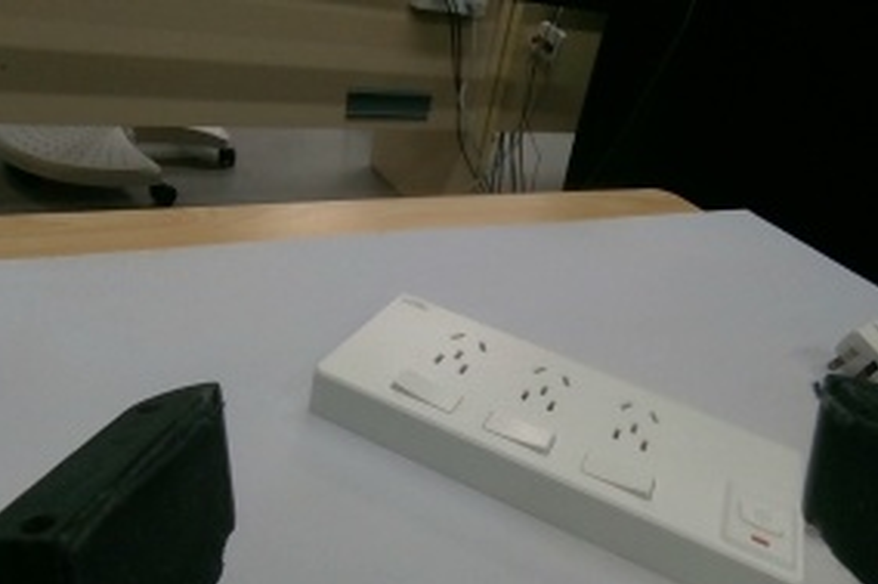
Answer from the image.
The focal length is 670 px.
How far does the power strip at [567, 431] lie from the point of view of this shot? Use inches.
Estimated at 11.5 inches.
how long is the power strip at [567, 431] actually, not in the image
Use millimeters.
close to 210 millimeters
